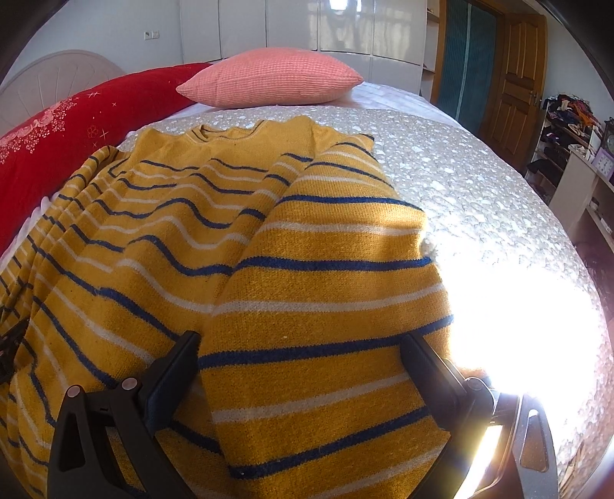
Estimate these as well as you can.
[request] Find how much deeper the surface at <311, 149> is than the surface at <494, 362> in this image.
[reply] By about 14.7 centimetres.
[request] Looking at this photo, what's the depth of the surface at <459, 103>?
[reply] I'd say 193.8 centimetres.
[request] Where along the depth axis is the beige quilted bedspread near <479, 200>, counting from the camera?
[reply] Looks like 19.5 centimetres.
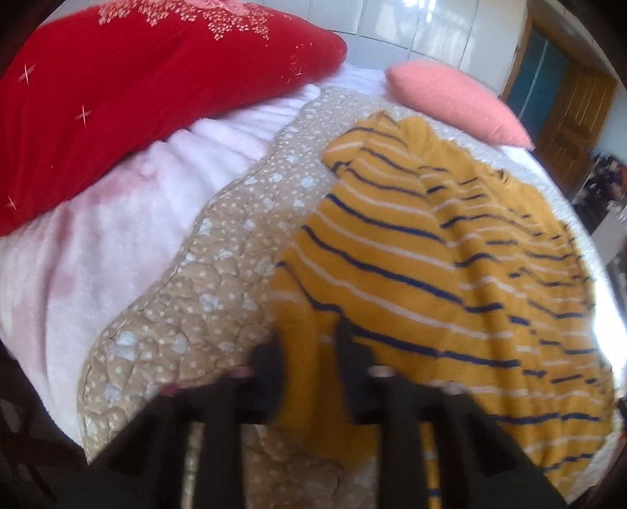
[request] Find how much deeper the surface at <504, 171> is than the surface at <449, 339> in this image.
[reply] By about 20.8 centimetres.
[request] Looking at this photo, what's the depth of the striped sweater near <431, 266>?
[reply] I'd say 15.3 centimetres.
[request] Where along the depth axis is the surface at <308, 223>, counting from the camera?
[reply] Looks like 16.8 centimetres.
